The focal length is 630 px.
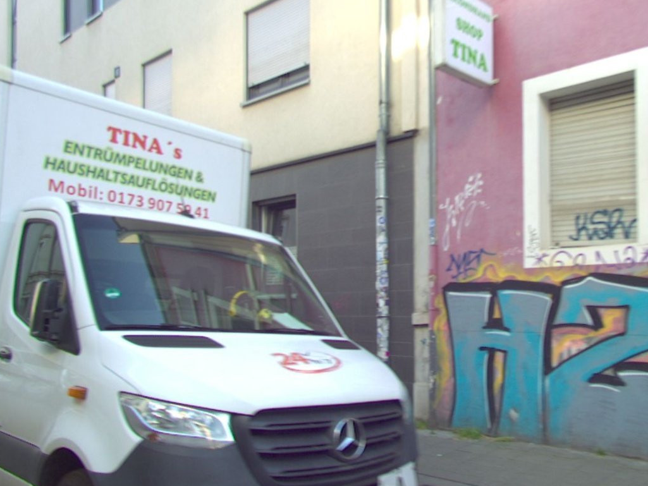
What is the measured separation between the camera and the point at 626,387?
5.25 meters

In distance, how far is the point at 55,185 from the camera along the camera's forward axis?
188 inches

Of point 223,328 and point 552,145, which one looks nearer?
point 223,328

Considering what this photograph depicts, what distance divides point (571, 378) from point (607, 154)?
2076 millimetres

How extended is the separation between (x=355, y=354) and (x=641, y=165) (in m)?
3.47

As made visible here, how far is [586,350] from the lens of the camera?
5.51 metres

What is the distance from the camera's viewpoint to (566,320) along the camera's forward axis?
5.72 meters

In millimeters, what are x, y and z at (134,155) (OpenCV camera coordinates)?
(-1461, -648, 5154)

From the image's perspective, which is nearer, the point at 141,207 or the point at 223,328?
the point at 223,328

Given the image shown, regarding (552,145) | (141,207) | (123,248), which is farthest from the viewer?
(552,145)

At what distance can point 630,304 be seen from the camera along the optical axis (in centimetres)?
527

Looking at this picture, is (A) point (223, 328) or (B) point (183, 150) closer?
(A) point (223, 328)

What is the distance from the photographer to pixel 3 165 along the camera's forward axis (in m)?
4.54

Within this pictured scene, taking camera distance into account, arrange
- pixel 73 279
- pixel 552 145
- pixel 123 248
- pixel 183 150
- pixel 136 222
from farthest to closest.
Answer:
pixel 552 145, pixel 183 150, pixel 123 248, pixel 136 222, pixel 73 279

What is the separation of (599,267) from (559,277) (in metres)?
0.39

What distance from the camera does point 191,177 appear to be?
5.49 m

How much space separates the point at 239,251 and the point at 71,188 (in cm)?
138

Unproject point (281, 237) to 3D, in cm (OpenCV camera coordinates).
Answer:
(-32, -4, 500)

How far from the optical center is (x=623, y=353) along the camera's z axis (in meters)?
5.31

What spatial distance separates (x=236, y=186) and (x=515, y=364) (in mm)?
3149

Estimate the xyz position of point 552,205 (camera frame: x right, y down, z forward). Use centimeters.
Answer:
(228, -37, 615)

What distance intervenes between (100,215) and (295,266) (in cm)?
142

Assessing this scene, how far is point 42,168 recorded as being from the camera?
15.3 ft
